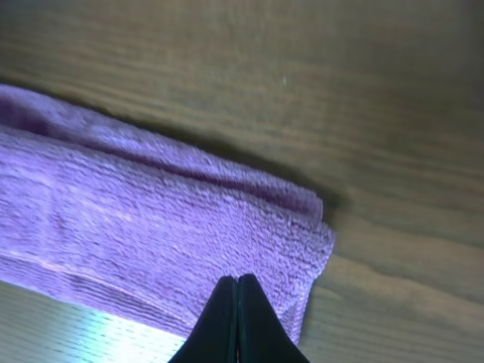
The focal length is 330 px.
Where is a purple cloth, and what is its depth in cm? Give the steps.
Location: (71, 203)
Edges: (74, 302), (134, 126)
Span in pixels = sqrt((134 - 74)^2 + (302 - 126)^2) = 186 px
Physical span: about 10.9 cm
Distance from the camera = focal length * physical span / span in pixels = 330 * 10.9 / 186 = 19.3 cm
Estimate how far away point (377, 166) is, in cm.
18.2
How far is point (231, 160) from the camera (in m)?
0.193
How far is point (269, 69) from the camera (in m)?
0.190
